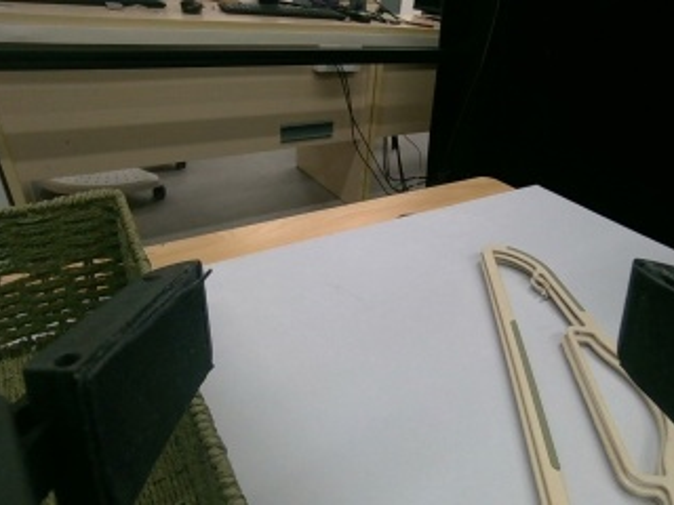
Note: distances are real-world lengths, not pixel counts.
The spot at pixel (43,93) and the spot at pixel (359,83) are 95.2 cm apart.
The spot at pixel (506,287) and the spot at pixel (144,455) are 46.1 cm apart.
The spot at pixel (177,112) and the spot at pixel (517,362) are 131.1 cm apart.
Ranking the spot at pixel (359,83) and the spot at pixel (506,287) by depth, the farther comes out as the spot at pixel (359,83).
